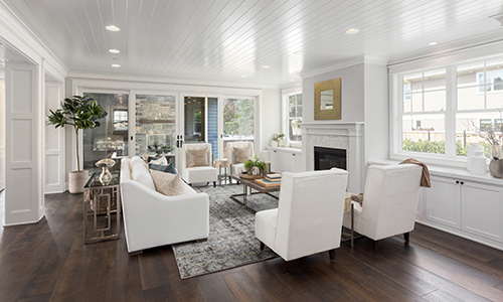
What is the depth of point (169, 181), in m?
3.20
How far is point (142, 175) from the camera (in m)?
3.19
